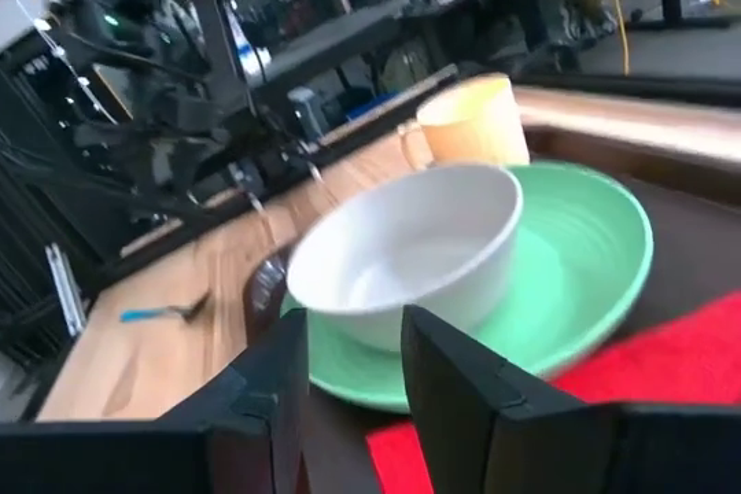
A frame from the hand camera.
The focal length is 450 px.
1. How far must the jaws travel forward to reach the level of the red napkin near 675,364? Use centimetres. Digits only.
8.3
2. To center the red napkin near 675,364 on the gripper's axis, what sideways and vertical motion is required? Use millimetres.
165 right; 70 down
